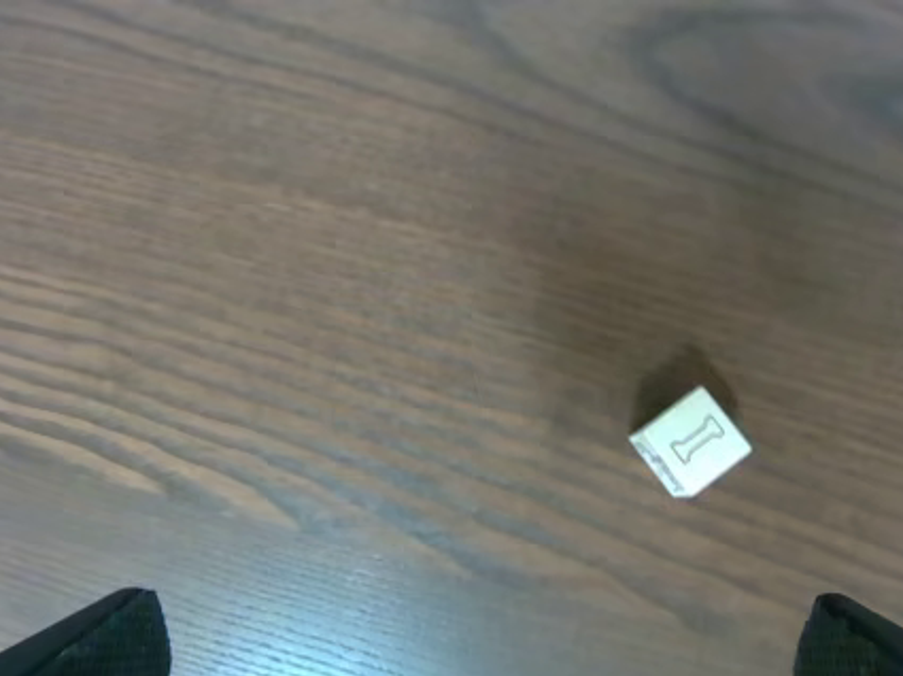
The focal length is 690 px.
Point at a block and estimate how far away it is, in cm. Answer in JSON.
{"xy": [691, 445], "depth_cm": 25.8}
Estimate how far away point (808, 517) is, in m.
0.28
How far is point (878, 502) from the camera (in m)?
0.28
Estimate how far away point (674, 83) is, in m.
0.32
